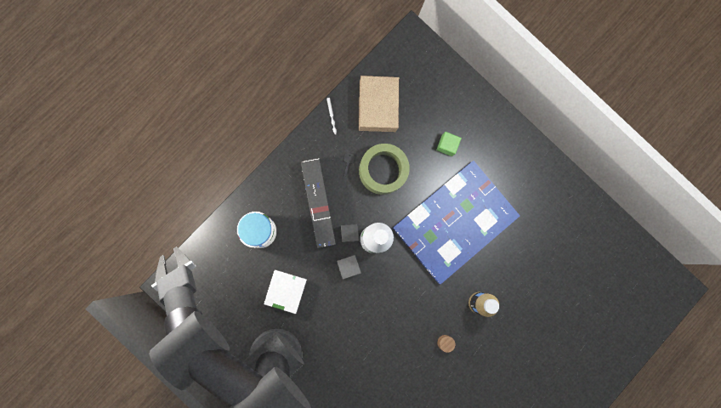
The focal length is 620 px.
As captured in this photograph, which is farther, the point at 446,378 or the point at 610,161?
the point at 610,161

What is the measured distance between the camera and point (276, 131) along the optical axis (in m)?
2.110

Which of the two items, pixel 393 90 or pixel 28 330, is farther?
pixel 28 330

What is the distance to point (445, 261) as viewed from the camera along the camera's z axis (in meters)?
1.412

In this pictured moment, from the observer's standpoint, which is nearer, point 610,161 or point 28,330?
point 610,161

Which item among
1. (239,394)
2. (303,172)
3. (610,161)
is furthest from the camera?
(610,161)

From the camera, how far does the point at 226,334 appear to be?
138.5 cm

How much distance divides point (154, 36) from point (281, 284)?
46.12 inches

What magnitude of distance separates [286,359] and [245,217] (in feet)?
0.994

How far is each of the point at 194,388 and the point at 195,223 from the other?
36.22 inches

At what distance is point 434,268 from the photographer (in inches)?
55.48

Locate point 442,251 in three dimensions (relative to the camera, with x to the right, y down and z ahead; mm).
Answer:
(187, 108, 1414)

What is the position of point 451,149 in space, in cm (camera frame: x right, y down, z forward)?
(20.9, -12.5, 141.5)

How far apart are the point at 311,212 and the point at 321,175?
85 millimetres

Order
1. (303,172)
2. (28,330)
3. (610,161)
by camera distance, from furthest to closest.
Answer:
(28,330), (610,161), (303,172)

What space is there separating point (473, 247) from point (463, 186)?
142 millimetres

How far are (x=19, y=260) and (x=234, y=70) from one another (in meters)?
0.938

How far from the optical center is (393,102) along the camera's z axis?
1.408 metres

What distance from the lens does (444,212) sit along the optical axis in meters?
1.422

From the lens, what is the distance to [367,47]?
2.157 meters

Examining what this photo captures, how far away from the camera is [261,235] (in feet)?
4.223

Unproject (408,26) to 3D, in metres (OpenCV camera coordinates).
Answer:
(0.114, -0.422, 1.475)

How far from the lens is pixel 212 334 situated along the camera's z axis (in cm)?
102.1
